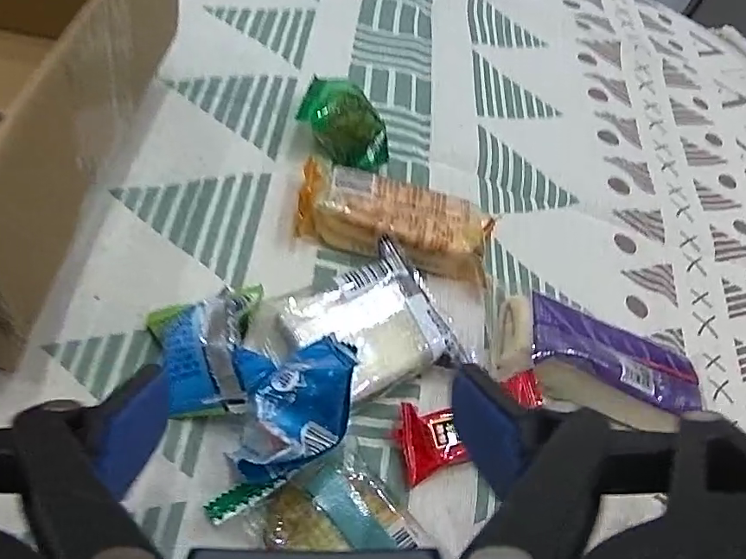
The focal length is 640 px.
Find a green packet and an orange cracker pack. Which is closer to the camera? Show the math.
Green packet: at (343, 121), depth ≈ 31.9 cm
Orange cracker pack: at (391, 220), depth ≈ 28.9 cm
Depths: 28.9 < 31.9
Closer: orange cracker pack
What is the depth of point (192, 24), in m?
0.377
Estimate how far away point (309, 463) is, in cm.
21.9
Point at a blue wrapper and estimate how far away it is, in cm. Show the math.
Position in the image: (270, 380)
Edge pixels: (251, 409), (350, 412)
Span in pixels = √((350 - 251)² + (412 - 409)²) = 99 px
True span ≈ 3.4 cm
Distance = focal length · true span / span in pixels = 640 · 3.4 / 99 = 22.0 cm
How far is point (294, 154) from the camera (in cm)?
33.2
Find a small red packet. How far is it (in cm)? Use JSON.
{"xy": [434, 441], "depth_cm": 23.8}
